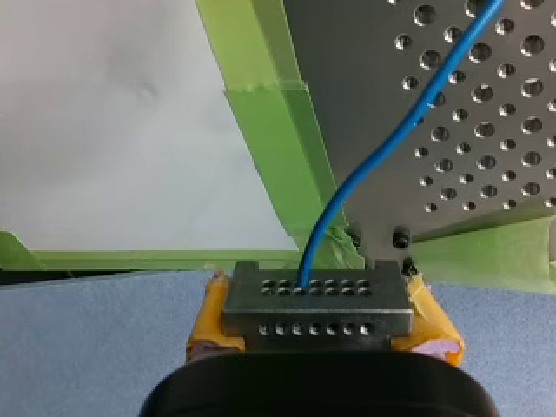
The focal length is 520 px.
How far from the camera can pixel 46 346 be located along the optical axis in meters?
0.49

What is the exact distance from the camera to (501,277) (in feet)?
0.97

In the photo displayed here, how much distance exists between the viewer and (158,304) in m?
0.45

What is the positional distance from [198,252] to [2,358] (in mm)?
261

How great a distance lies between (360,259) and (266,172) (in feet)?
0.28

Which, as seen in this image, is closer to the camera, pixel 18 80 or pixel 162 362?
pixel 18 80

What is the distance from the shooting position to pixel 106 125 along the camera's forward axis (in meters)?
0.32

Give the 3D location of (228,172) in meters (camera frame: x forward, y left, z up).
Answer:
(0.315, 0.029, 0.021)

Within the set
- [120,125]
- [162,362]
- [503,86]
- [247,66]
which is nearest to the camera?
[503,86]

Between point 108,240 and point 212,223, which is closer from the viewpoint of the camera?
point 212,223

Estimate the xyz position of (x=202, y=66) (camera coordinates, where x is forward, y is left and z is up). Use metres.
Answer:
(0.262, 0.037, 0.069)

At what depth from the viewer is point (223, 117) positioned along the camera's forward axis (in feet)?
0.93

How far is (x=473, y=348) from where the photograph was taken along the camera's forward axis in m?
0.42

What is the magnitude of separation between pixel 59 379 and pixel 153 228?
0.23 metres

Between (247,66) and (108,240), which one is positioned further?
(108,240)

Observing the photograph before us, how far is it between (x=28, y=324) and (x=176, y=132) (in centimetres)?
28.7

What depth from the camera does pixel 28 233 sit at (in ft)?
1.42

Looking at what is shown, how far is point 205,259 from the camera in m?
0.40

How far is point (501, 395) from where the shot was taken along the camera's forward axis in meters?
0.44

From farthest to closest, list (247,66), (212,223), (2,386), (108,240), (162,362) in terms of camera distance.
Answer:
(2,386) → (162,362) → (108,240) → (212,223) → (247,66)

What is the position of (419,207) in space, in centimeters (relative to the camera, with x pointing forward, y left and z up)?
(29.3, -8.0, 0.1)

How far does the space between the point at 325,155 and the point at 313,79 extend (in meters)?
0.05

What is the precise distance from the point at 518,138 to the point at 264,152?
0.427ft
